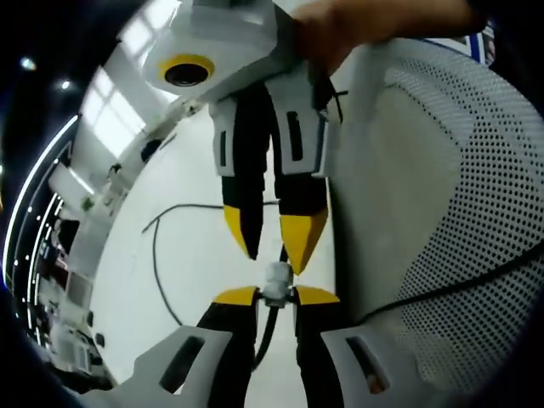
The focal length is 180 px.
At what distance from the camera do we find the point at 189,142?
76.8 centimetres

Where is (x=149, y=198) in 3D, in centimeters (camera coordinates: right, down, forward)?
(-53.0, -3.1, 62.4)

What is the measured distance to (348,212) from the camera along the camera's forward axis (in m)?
0.247

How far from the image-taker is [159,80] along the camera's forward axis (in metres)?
0.060

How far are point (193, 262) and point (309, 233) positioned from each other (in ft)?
0.998

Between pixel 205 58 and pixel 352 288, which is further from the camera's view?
pixel 352 288

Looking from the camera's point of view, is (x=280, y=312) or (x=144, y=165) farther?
(x=144, y=165)

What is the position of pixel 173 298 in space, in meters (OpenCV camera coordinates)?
(-0.205, 0.189, 0.287)

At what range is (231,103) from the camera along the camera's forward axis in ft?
0.349

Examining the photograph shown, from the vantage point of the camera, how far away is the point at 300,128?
0.288ft

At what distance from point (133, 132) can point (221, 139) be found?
355.1 centimetres

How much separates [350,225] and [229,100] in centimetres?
21.4

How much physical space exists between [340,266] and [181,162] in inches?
27.38

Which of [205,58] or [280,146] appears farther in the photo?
[280,146]

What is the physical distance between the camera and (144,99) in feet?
5.966

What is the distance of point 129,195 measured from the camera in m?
0.854

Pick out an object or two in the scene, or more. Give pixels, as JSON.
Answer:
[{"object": "small white cable gland", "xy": [278, 283]}]

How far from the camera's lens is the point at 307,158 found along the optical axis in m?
0.087
